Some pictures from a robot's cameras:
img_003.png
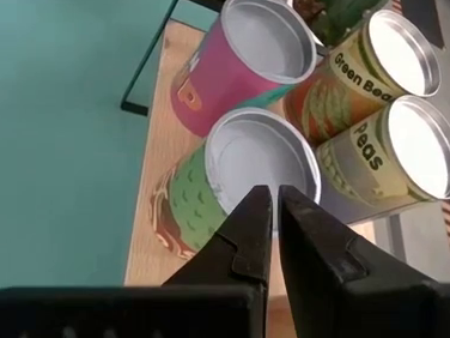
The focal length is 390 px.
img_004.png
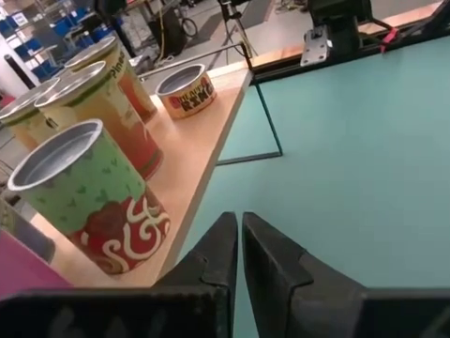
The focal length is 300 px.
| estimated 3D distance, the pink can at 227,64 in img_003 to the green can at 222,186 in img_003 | 7.4cm. |
